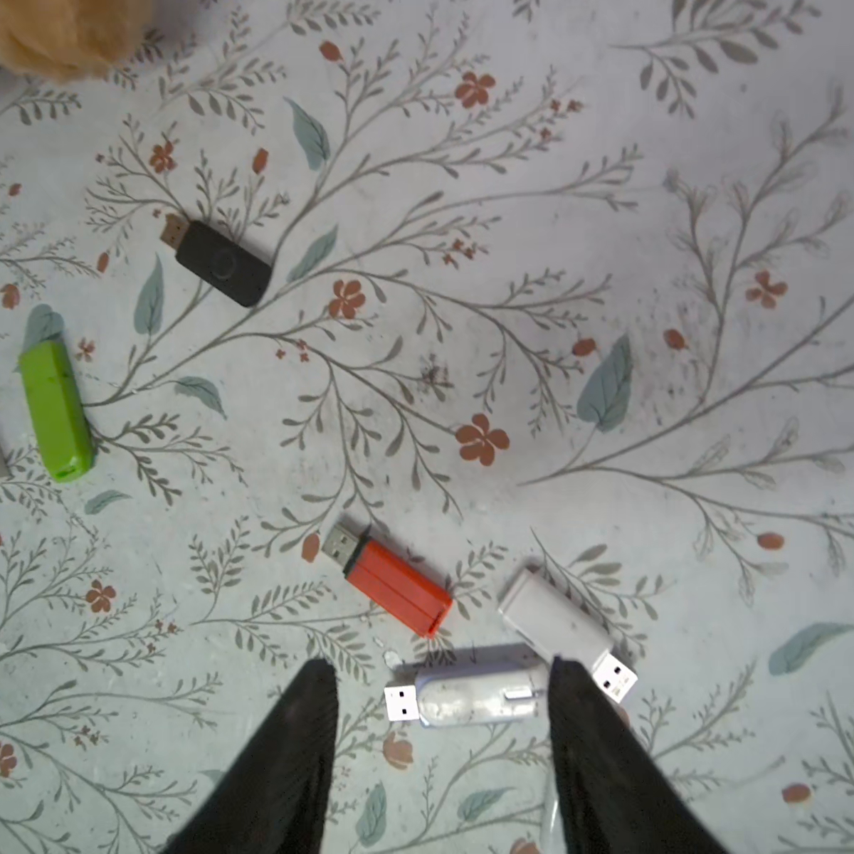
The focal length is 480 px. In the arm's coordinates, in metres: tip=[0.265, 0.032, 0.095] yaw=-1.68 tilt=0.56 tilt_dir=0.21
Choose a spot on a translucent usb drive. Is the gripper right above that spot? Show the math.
Translucent usb drive: at (468, 695)
Going straight down, the gripper lands at: (489, 579)
Offset right in the image ≈ -0.006 m
Offset up in the image ≈ -0.036 m
Image right, in the arm's axes = (cos(yaw), sin(yaw)) = (cos(-1.68), sin(-1.68)) = (-0.109, -0.994)
Image up, in the arm's axes = (-sin(yaw), cos(yaw)) = (0.994, -0.109)
Move = offset right * image right + offset up * image up = -0.006 * (-0.109, -0.994) + (-0.036) * (0.994, -0.109) = (-0.035, 0.010) m
Goal = tip + move = (0.265, 0.032) + (-0.035, 0.010) = (0.230, 0.042) m
Length of the move = sqrt((-0.035)^2 + 0.010^2) = 0.036 m
Lined up (within 0.02 m)? 0.036 >= 0.02, so no
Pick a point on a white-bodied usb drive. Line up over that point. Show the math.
White-bodied usb drive: at (556, 623)
Going straight down, the gripper lands at: (489, 579)
Offset right in the image ≈ 0.024 m
Offset up in the image ≈ -0.010 m
Image right, in the arm's axes = (cos(yaw), sin(yaw)) = (cos(-1.68), sin(-1.68)) = (-0.109, -0.994)
Image up, in the arm's axes = (-sin(yaw), cos(yaw)) = (0.994, -0.109)
Move = offset right * image right + offset up * image up = 0.024 * (-0.109, -0.994) + (-0.010) * (0.994, -0.109) = (-0.013, -0.023) m
Goal = tip + move = (0.265, 0.032) + (-0.013, -0.023) = (0.252, 0.009) m
Length of the move = sqrt((-0.013)^2 + (-0.023)^2) = 0.026 m
Already lined up (within 0.02 m)? 0.026 >= 0.02, so no
